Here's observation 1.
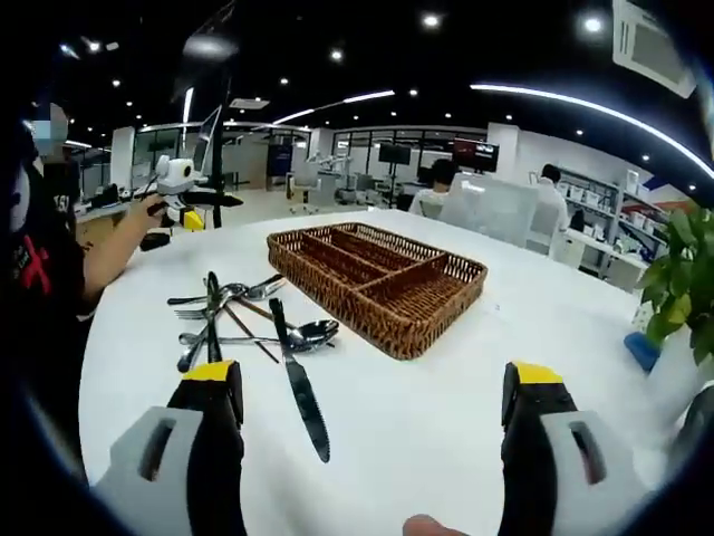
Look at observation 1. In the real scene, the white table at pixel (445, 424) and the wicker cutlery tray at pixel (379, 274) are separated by 0.227 m, point to point.
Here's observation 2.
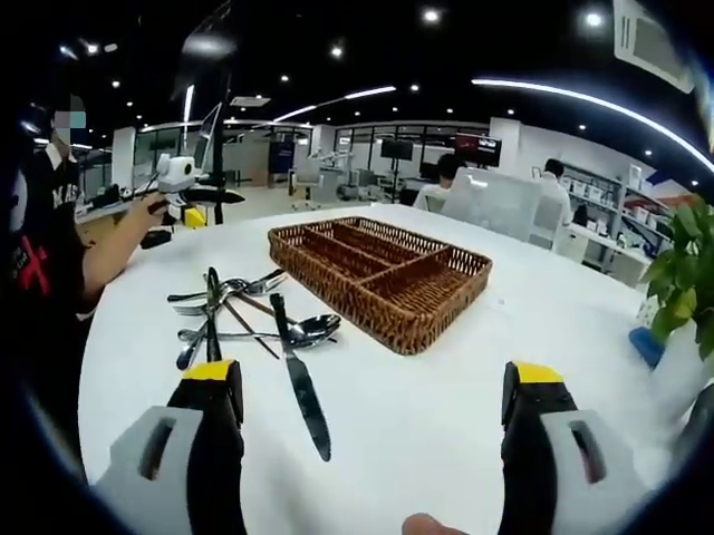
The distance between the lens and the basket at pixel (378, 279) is 0.302 m.
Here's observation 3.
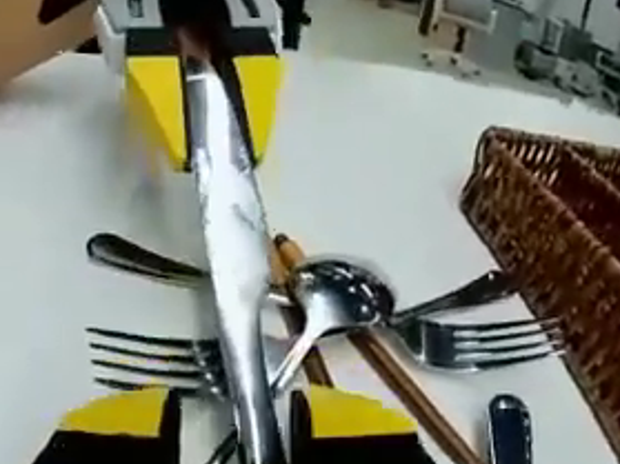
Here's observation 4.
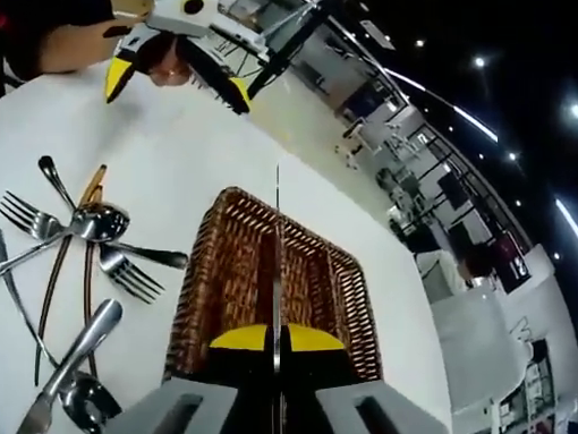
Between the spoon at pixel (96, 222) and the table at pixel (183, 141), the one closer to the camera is the spoon.
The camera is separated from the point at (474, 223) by 3.878 m.
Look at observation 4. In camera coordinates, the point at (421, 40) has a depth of 2.849 m.
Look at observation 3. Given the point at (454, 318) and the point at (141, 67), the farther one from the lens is the point at (454, 318).
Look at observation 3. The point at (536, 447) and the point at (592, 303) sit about 0.066 m from each other.
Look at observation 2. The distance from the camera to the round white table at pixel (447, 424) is 0.158 m.
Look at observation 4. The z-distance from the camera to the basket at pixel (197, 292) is 0.165 m.
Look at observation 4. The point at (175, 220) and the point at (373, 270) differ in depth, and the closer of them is the point at (175, 220).
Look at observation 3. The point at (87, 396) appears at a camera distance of 0.134 m.
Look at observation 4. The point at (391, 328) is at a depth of 0.448 m.
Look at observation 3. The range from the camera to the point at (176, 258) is 0.201 m.
